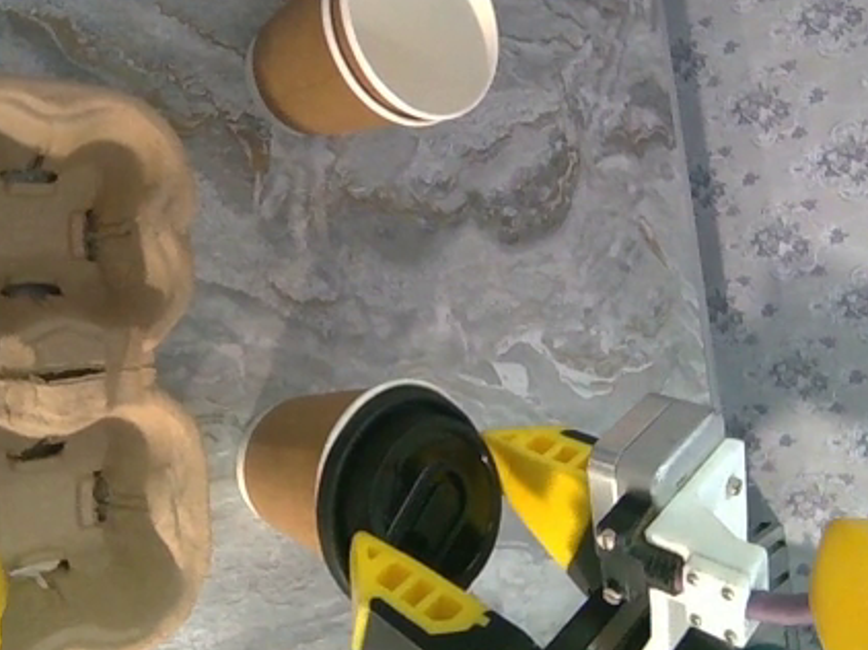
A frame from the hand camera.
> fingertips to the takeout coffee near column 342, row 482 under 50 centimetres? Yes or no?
Yes.
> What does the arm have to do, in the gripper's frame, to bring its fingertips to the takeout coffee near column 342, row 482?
2.2 centimetres to the left, 13.4 centimetres down, 17.2 centimetres forward.
